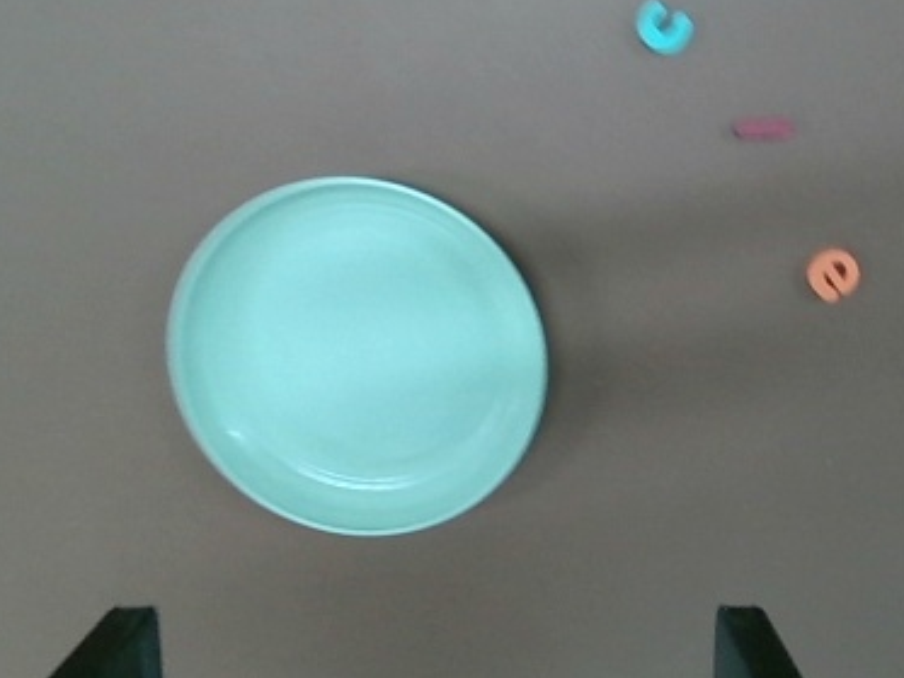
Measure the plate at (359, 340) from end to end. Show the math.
Real span ≈ 19.8 cm
Edges: (168, 355), (546, 355)
Span in the image = 546 − 168 = 378 px
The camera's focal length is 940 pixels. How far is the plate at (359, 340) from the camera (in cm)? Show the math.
Distance = focal length × real span ÷ span in the image = 940 × 19.8 ÷ 378 = 49.2 cm
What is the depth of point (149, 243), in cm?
50.4
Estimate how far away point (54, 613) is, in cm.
56.0
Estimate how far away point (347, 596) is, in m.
0.548
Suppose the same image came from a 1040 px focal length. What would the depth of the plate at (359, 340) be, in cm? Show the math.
Distance = focal length × real span ÷ span in the image = 1040 × 19.8 ÷ 378 = 54.5 cm
